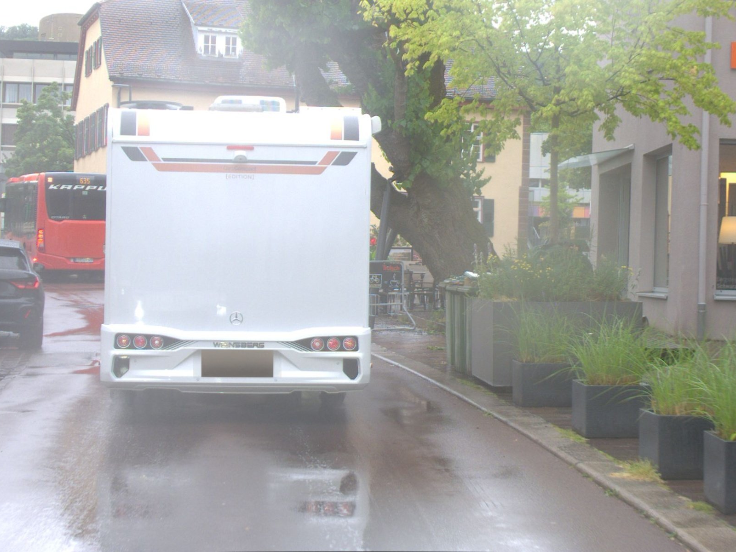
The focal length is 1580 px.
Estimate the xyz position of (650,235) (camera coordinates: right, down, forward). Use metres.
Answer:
(4.94, -0.71, 27.69)

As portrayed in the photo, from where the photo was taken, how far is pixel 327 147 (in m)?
12.8

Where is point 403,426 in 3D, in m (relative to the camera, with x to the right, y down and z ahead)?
(0.29, 1.22, 12.95)

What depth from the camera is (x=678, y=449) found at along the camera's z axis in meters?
9.70

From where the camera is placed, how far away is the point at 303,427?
14.7 metres

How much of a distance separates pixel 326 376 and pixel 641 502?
4271mm

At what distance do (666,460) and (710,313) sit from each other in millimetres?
14054

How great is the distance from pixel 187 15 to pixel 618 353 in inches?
2103

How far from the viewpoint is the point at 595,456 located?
11033mm

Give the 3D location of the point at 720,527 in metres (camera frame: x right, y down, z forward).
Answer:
(1.87, 1.32, 8.39)

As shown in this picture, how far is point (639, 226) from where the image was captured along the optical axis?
31.5 metres

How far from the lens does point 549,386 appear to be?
14.2m

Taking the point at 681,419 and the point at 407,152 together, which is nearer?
the point at 681,419

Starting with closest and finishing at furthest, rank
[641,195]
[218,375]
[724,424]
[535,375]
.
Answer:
1. [724,424]
2. [218,375]
3. [535,375]
4. [641,195]

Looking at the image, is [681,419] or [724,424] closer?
[724,424]

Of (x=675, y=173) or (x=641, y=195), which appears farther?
(x=641, y=195)

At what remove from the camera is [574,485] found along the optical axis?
32.5ft

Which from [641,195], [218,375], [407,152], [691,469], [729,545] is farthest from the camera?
[641,195]

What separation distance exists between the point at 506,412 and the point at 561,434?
1765 millimetres

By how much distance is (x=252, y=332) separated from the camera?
12.8 m

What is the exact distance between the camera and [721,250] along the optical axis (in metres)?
23.6

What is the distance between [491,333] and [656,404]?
21.0ft

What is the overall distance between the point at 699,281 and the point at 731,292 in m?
0.53
